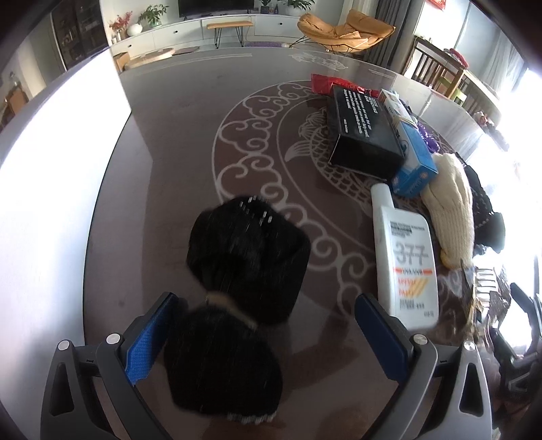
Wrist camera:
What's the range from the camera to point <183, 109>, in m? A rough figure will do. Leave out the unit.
0.18
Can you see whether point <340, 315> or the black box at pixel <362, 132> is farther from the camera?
black box at pixel <362, 132>
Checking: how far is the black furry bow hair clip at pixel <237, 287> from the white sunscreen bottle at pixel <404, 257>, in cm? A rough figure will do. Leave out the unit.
10
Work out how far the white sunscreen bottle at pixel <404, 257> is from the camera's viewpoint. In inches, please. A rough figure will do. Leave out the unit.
4
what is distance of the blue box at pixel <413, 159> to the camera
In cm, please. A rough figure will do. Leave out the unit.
12
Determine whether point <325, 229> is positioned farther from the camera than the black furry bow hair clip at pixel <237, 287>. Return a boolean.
true
